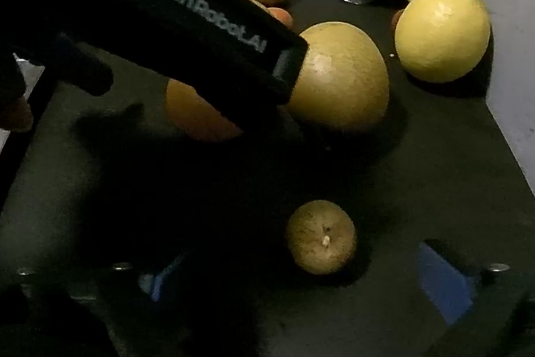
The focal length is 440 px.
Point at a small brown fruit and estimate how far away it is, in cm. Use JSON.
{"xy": [321, 244], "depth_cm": 15.6}
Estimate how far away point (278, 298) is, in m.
0.163
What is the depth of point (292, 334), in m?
0.152
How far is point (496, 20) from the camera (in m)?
0.234
